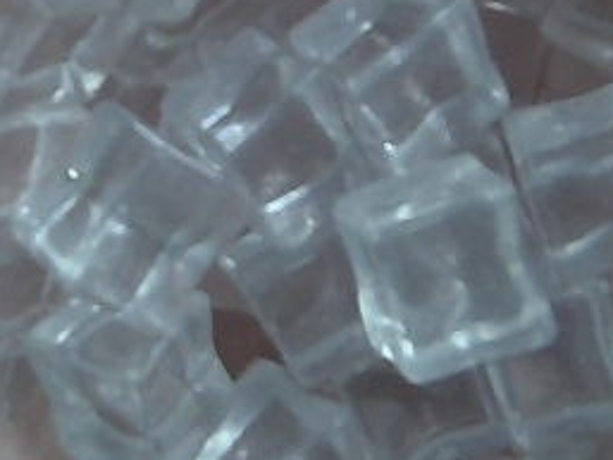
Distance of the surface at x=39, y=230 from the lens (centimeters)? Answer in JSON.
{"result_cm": 15.6}
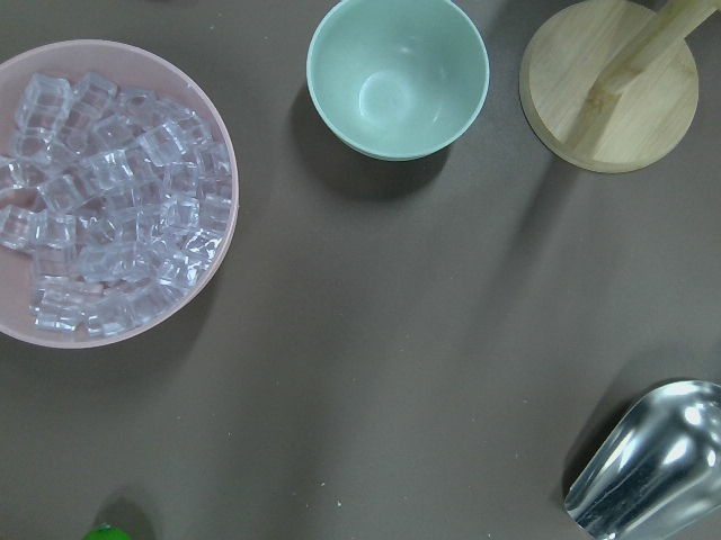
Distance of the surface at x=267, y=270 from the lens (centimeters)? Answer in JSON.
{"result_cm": 42.0}
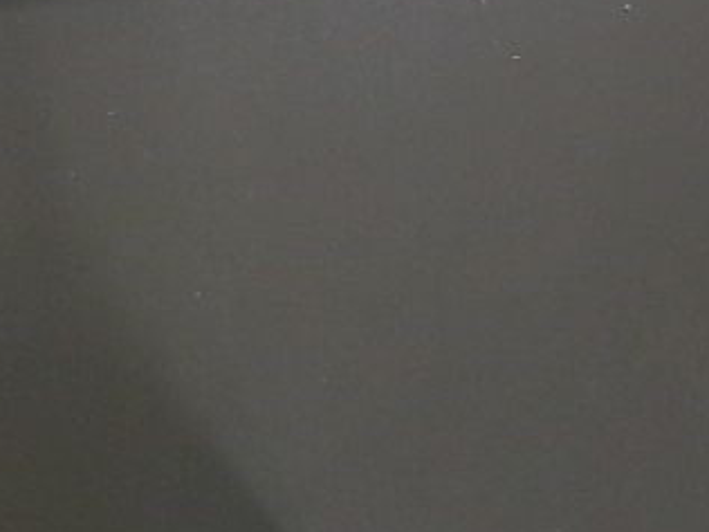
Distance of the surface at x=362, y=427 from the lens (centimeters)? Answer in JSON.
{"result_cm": 27.7}
